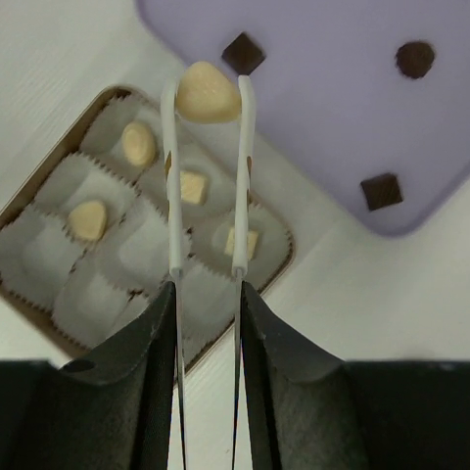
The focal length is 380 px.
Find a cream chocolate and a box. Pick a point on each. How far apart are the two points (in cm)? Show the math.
Cream chocolate: pixel (208, 93), depth ≈ 17.3 cm
Box: pixel (48, 168), depth ≈ 29.2 cm
Difference across the image ≈ 12.5 cm
Depth difference = 29.2 - 17.3 = 11.9 cm
Distance = √(difference across the image² + depth difference²) = √(12.5² + 11.9²) = 17.3 cm
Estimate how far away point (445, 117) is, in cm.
31.6
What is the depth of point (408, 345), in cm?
33.3
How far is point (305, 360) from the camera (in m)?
0.077
